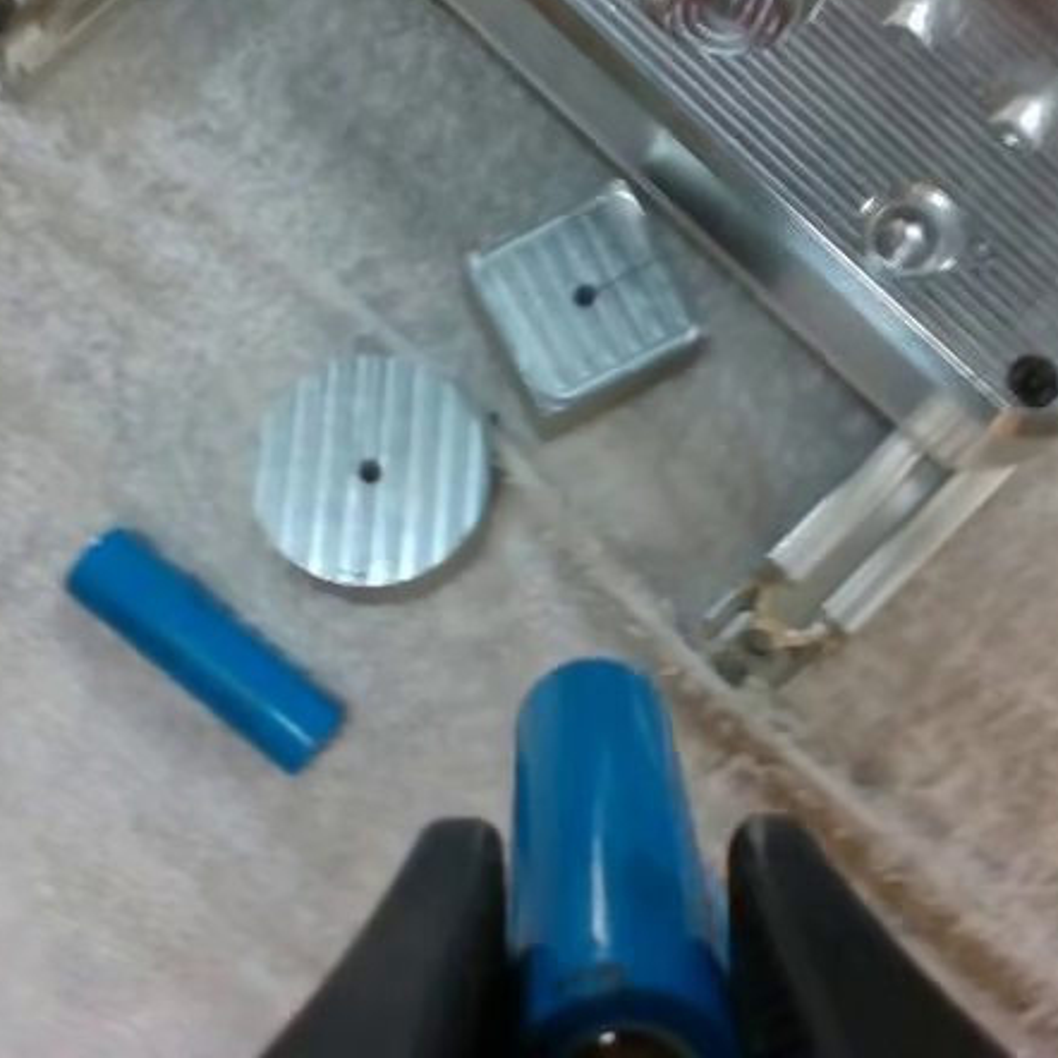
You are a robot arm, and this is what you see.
1. With respect to the blue cylinder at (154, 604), is the ribbed plate at (372, 489) on the right or the left as seen in the photo?
right
2. Does the ribbed plate at (372, 489) stay within the width that fits between gripper fingers opened to 7 centimetres?
yes
3. Hey, quick question: would the blue cylinder be narrow enough for the gripper if the fingers open to 3 centimetres?
yes
